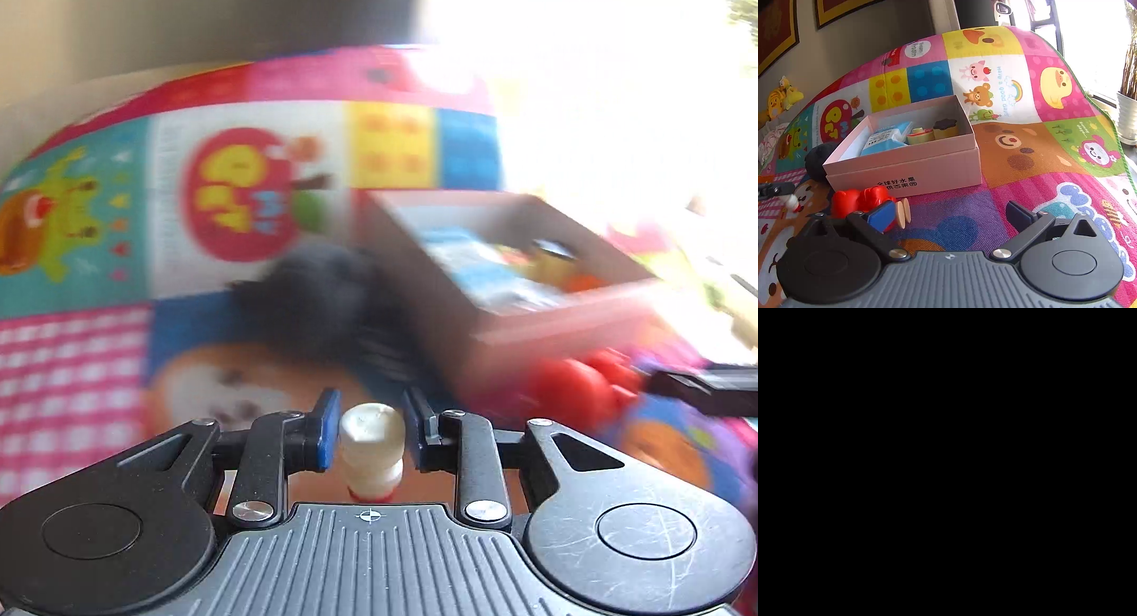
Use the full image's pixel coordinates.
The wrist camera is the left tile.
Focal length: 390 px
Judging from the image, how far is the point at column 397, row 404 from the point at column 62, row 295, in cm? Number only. 29.4
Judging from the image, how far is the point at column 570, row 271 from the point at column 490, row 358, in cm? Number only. 17.4
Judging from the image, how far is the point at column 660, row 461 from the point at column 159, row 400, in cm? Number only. 32.7
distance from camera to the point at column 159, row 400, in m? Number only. 0.214
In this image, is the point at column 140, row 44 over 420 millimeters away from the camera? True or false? True.
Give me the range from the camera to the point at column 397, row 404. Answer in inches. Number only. 9.3
